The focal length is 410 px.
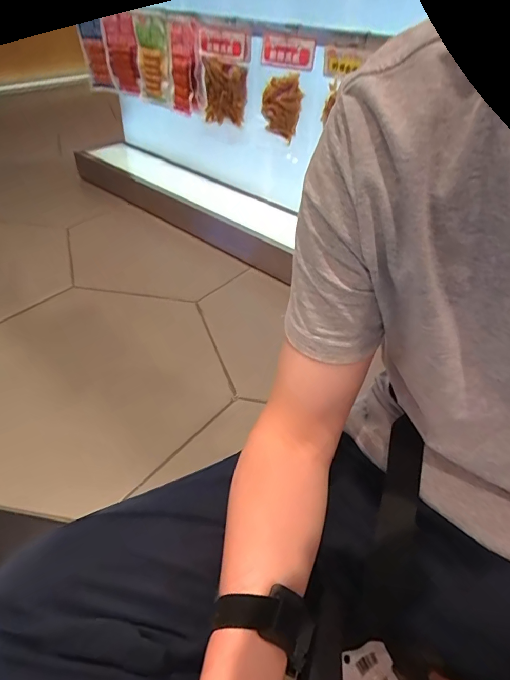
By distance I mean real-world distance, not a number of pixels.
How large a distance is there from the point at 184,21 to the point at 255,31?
0.249 metres

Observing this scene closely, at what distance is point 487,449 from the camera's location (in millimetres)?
307

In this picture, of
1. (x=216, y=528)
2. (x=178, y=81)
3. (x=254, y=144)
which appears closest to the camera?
(x=216, y=528)

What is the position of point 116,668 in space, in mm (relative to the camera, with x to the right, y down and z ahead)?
(-92, 217, 265)

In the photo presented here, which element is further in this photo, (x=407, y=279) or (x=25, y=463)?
(x=25, y=463)

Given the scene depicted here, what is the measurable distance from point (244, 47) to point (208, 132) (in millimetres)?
245

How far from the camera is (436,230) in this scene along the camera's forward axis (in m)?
0.258

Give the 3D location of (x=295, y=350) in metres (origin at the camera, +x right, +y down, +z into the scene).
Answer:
(0.034, 0.009, 0.346)

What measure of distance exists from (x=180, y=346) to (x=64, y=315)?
0.976 feet

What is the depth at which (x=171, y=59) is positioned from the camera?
1193 millimetres

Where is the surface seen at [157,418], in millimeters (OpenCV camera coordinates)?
(-271, 220, 1132)

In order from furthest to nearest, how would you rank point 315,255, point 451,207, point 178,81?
point 178,81 → point 315,255 → point 451,207

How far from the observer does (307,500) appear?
0.349 metres

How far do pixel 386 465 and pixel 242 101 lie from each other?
99.9cm

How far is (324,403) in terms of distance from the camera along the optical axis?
347 mm

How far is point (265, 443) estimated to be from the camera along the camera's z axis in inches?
14.34

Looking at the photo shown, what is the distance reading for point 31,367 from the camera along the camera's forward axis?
913 millimetres

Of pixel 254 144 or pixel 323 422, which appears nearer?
pixel 323 422

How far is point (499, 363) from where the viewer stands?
0.276 meters

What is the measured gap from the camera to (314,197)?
29.1 centimetres

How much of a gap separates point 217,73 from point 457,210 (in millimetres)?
1045

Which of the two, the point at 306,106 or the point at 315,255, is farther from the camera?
the point at 306,106

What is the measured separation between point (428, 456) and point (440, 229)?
231mm
